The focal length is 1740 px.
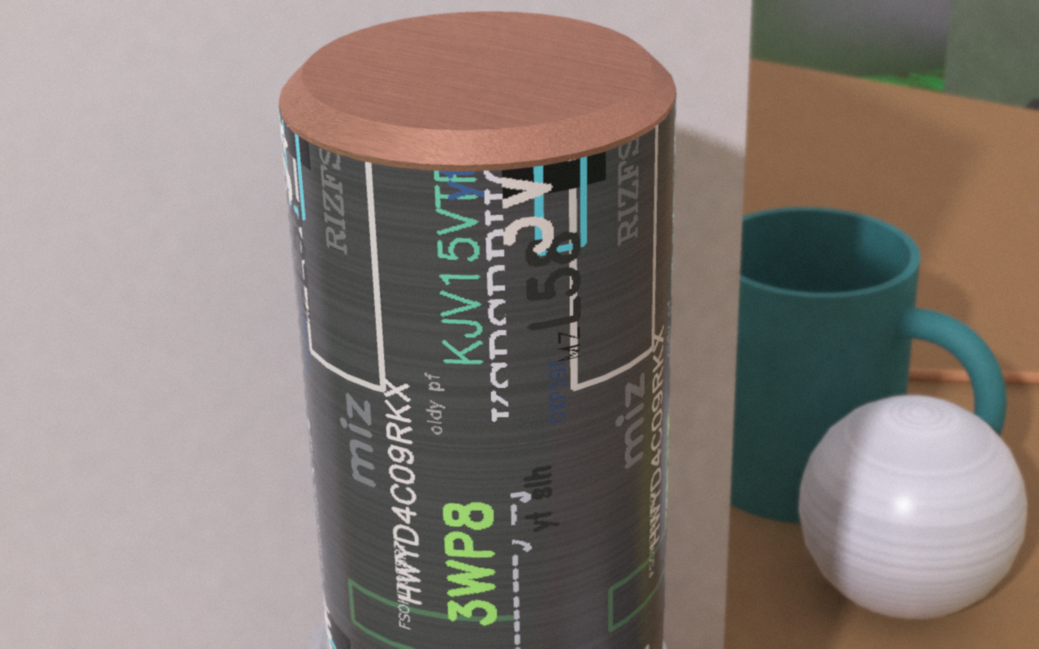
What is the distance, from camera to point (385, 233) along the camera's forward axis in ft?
0.88

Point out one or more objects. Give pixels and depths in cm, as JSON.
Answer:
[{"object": "can", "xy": [485, 329], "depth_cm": 27.4}]

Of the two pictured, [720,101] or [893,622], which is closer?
[720,101]

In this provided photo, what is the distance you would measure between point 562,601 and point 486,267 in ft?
0.22

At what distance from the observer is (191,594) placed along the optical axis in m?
0.39

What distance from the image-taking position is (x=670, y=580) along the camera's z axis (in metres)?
0.47

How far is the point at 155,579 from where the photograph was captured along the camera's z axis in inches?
15.12

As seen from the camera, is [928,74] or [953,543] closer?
[953,543]

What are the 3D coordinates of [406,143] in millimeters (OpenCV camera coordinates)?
(-17, -27, 263)

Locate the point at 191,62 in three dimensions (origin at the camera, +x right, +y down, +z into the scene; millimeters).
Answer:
(-64, -51, 339)

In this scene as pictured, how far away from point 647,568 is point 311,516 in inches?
4.34

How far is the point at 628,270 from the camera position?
0.28 meters

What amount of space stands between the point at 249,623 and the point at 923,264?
0.42 meters

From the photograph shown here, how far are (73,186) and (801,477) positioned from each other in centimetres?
29.9

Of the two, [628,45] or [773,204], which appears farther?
[773,204]

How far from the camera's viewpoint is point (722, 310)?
1.442 ft

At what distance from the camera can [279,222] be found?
36.4 centimetres

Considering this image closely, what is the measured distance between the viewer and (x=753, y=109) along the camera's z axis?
907 millimetres
